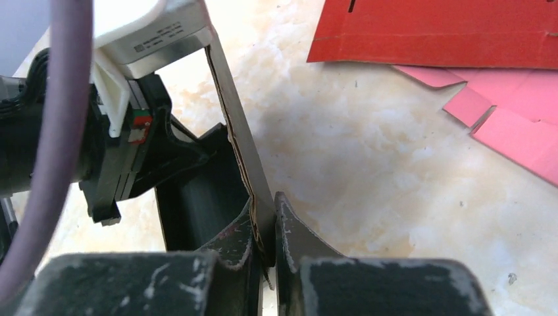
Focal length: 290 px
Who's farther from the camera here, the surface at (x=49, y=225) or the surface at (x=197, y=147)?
The surface at (x=197, y=147)

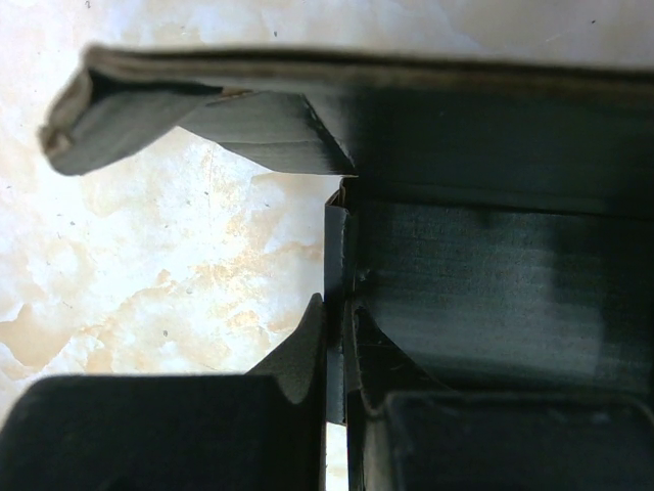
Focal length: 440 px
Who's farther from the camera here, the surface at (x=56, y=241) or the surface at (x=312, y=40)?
The surface at (x=56, y=241)

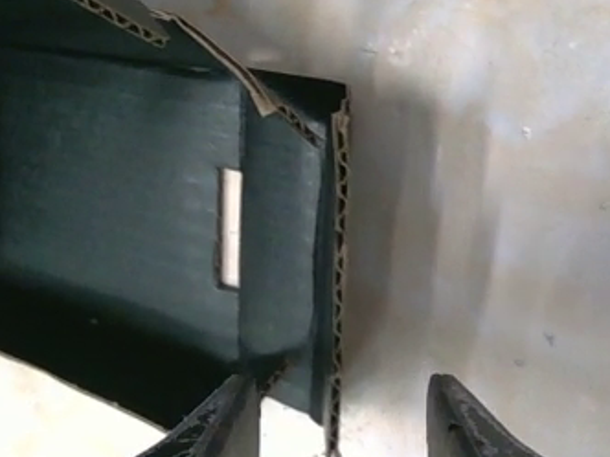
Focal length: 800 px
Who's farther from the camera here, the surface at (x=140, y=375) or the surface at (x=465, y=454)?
The surface at (x=140, y=375)

